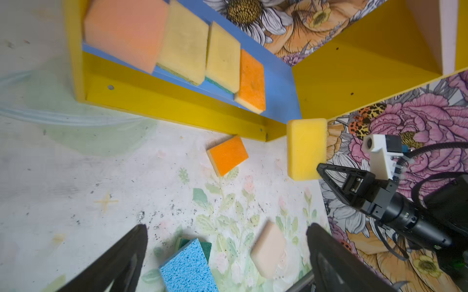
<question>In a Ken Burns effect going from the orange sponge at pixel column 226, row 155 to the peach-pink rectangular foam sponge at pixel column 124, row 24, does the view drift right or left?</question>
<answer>left</answer>
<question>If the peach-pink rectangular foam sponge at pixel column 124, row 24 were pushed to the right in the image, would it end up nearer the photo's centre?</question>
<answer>yes</answer>
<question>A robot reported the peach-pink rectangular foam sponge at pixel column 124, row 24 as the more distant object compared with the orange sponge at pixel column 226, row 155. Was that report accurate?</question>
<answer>no</answer>
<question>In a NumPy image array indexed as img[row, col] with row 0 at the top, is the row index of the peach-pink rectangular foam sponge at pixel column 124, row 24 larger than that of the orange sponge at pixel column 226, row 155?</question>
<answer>no</answer>
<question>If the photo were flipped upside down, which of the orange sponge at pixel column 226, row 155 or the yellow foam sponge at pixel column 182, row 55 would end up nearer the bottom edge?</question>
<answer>the yellow foam sponge</answer>
